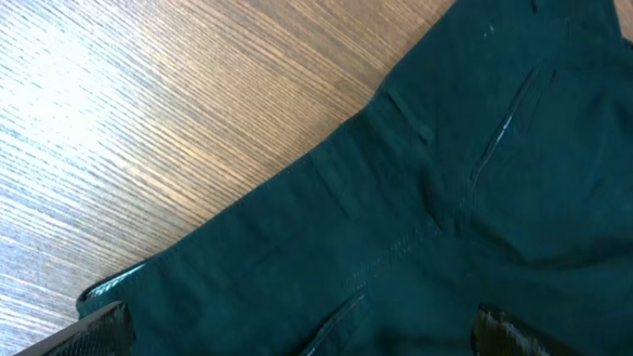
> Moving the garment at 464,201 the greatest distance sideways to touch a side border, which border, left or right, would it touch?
left
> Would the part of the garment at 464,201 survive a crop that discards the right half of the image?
no
